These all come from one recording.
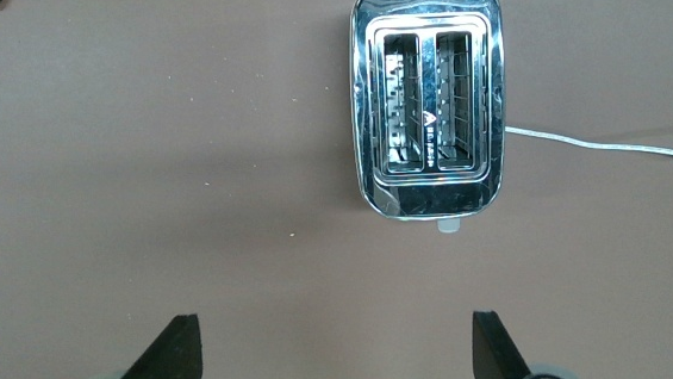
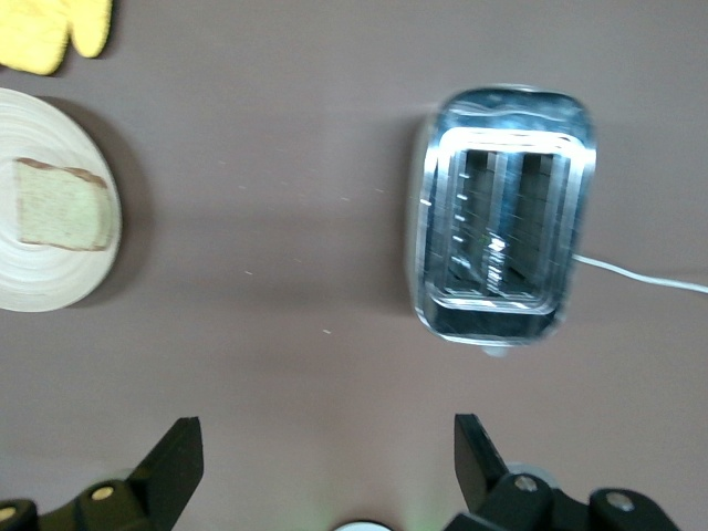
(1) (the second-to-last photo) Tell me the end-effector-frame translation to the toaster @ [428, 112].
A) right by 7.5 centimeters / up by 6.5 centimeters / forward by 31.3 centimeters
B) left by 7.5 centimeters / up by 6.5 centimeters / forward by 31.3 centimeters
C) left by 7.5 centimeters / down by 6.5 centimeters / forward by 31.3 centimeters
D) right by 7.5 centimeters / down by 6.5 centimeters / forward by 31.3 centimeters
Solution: A
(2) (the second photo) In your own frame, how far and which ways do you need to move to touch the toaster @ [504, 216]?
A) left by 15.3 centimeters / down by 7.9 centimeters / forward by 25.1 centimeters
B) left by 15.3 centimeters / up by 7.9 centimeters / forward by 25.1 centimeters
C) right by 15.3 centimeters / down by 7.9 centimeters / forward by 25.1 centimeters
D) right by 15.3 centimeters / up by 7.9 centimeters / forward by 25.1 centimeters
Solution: D
